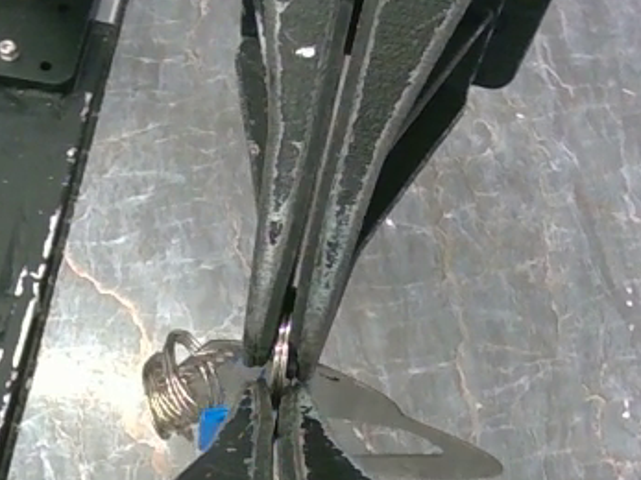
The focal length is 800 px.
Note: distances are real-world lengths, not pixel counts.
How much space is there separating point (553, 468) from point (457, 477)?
0.047m

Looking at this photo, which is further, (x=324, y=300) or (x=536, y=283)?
(x=536, y=283)

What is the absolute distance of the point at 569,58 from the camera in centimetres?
48.8

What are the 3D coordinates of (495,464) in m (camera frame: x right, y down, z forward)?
(0.082, 0.106, 0.372)

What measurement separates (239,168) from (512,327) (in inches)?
6.39

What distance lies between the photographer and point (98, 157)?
0.414 meters

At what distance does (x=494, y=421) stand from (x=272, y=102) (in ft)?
0.950

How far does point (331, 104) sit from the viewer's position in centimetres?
12.9

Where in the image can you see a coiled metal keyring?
[183, 384]

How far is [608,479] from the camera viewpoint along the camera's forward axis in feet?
1.236

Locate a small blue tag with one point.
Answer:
(209, 431)

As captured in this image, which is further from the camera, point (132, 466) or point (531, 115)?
point (531, 115)

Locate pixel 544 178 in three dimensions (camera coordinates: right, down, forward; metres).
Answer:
(0.122, -0.033, 0.447)

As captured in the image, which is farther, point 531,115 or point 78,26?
point 531,115

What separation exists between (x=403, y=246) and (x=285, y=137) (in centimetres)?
29.3

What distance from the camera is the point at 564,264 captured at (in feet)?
1.394

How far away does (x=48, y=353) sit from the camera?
1.199 ft

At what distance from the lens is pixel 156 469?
34.9 cm

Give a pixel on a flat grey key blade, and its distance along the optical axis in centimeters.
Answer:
(390, 416), 37.0 centimeters

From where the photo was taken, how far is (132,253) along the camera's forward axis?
39.3 cm
